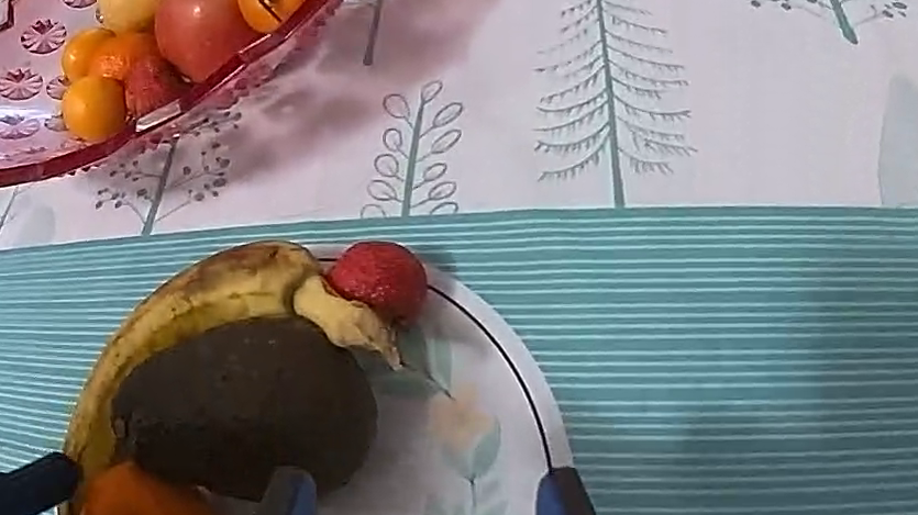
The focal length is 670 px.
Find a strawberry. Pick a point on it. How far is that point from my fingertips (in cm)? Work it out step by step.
Where the fingertips would meet: at (430, 495), depth ≈ 12.9 cm
Strawberry: at (382, 275), depth ≈ 21.1 cm
Forward = object depth - fingertip depth = 21.1 - 12.9 = 8.2 cm
Right of the fingertips ≈ -1.5 cm
Down from the fingertips ≈ -4.8 cm
Distance = sqrt(forward^2 + right^2 + down^2) = sqrt(8.2^2 + (-1.5)^2 + (-4.8)^2) = 9.6 cm
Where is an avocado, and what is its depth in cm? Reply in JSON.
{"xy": [247, 399], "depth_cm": 17.6}
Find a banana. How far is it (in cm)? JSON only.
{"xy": [254, 280], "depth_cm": 21.5}
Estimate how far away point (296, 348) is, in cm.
18.7
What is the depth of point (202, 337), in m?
0.19
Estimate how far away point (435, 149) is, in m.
0.27
